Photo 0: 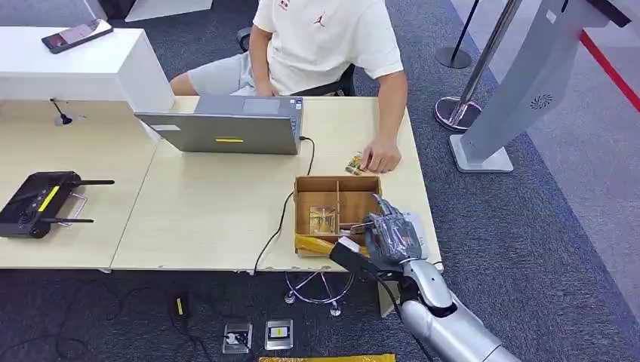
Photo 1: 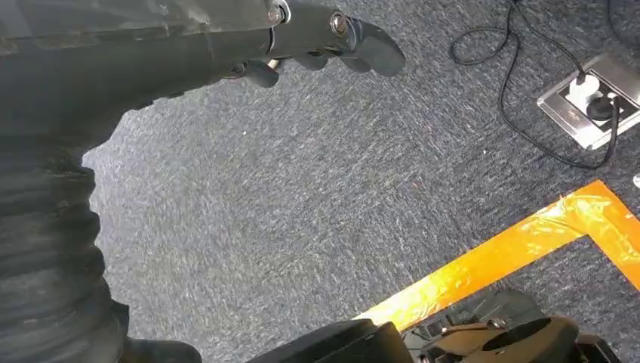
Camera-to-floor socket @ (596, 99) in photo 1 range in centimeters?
47.0 cm.
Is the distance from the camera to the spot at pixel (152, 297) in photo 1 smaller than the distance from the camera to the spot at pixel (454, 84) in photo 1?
No.
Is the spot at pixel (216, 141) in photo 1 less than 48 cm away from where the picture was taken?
No.
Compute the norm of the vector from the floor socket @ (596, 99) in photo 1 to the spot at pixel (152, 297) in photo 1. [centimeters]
107.1 cm.
